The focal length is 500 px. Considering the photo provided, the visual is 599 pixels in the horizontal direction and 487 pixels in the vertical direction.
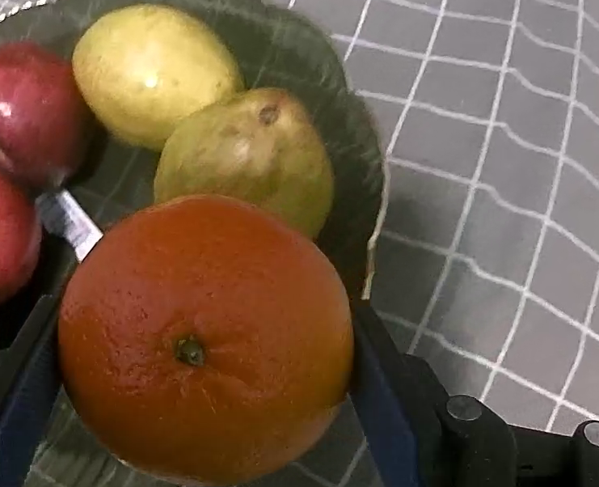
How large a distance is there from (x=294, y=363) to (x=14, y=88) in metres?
0.175

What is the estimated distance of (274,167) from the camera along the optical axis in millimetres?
151

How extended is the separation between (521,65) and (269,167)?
0.152 metres

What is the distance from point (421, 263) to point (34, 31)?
215 mm

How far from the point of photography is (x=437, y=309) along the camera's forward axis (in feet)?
0.608

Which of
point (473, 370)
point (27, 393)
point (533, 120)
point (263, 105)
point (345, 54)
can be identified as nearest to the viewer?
point (27, 393)

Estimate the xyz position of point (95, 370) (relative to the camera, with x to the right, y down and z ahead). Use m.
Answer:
(-0.036, 0.024, 0.085)

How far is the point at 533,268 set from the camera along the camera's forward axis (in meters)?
0.194

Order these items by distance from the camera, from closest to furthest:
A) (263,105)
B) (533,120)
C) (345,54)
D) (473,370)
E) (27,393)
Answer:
(27,393), (263,105), (473,370), (533,120), (345,54)

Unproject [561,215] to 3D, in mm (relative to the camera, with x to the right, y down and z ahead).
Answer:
(118, -9, 201)

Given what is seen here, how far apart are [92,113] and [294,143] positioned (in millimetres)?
116

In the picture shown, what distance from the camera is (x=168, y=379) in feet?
0.270

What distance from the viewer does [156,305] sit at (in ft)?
0.282

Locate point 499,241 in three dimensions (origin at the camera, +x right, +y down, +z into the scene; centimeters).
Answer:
(8.3, 0.1, 19.5)

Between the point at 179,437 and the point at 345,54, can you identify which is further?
the point at 345,54

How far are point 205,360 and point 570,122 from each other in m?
0.209

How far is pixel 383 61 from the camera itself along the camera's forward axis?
23.8 cm

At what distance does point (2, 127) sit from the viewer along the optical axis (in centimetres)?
18.4

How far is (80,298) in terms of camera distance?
3.57 inches

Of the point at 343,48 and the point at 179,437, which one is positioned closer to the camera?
the point at 179,437

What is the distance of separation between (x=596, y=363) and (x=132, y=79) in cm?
23.5

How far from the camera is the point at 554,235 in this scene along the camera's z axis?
0.198 metres
